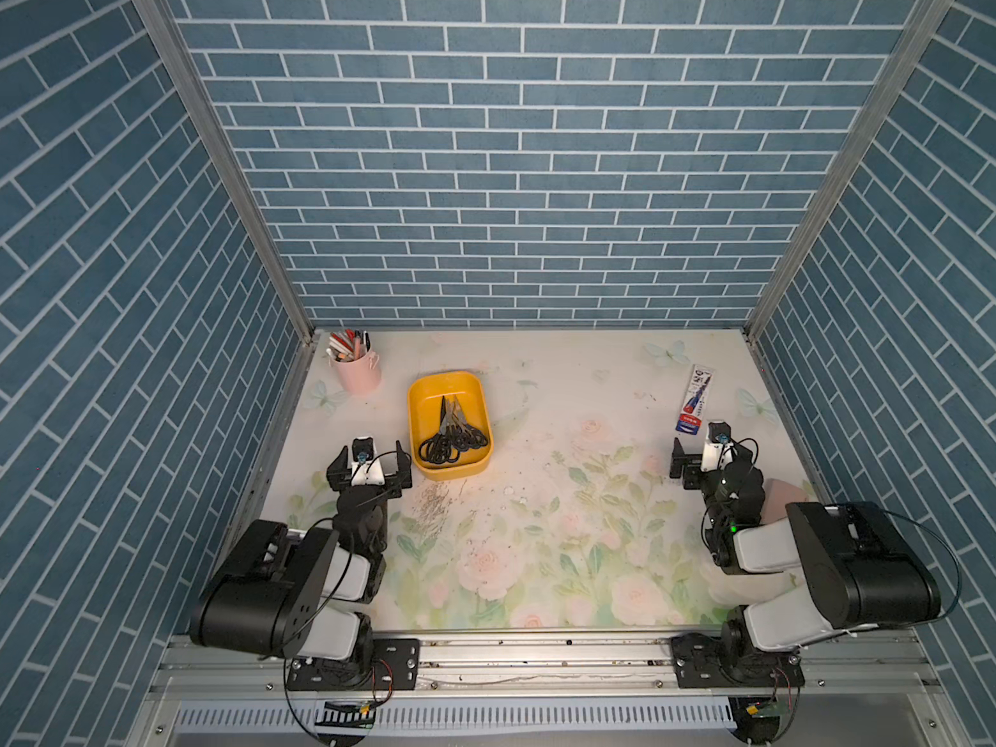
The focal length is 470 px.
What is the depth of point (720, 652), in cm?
73.6
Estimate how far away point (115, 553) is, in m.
0.664
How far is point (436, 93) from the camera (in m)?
0.829
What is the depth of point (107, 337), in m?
0.650
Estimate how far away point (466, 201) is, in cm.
98.9
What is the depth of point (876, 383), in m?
0.857
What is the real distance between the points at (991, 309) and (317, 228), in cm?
118.2
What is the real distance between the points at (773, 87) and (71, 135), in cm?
106.6
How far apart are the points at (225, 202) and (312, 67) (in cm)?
32.7
